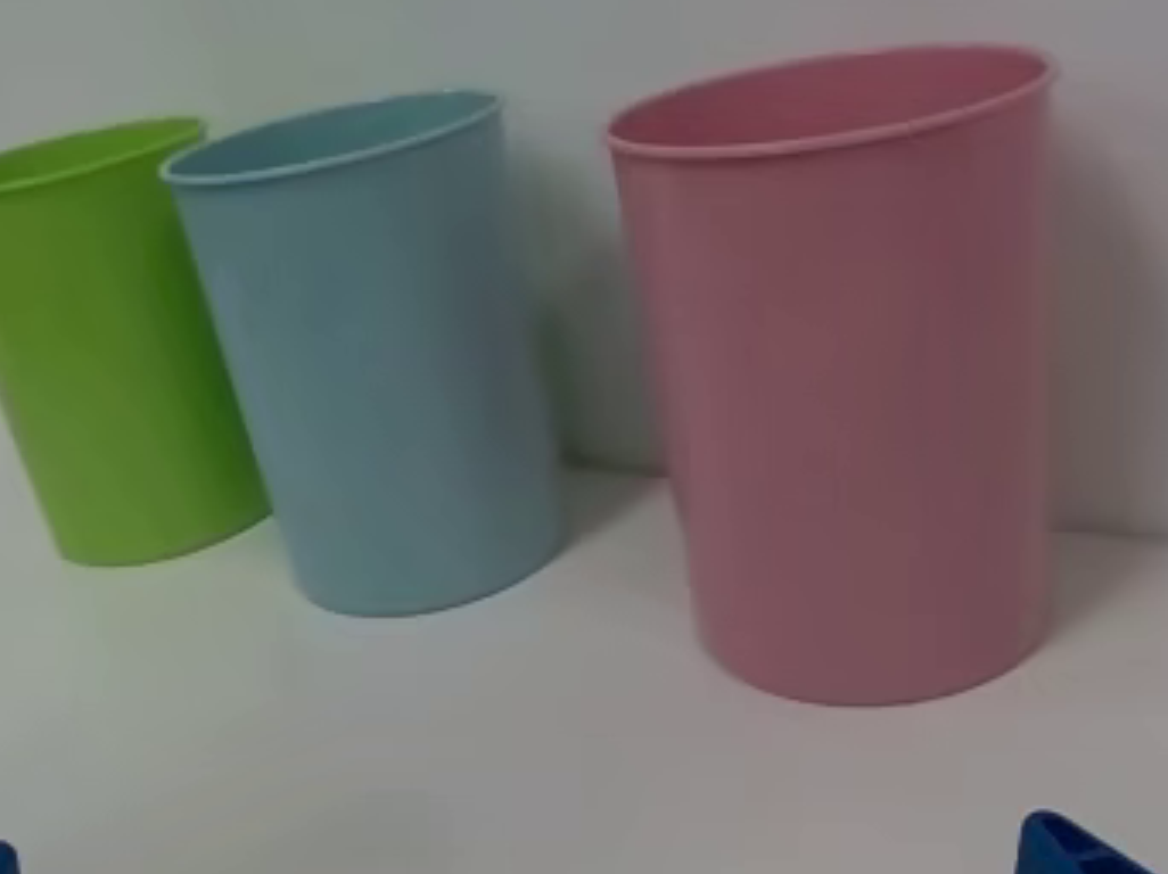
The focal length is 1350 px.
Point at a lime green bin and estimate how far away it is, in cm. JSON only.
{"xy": [83, 298], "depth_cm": 69.8}
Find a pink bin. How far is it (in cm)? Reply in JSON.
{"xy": [848, 315], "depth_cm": 45.1}
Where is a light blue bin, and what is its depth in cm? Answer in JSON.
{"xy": [373, 322], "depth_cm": 59.0}
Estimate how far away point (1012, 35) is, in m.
0.535
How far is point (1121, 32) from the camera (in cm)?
51.2
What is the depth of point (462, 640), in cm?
62.2
